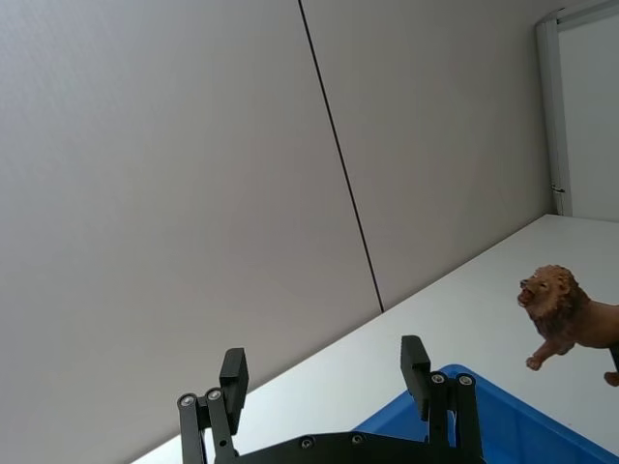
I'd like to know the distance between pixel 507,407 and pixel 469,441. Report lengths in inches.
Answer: 8.5
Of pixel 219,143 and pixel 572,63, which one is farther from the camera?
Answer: pixel 572,63
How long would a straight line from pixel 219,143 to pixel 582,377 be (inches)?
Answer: 18.3
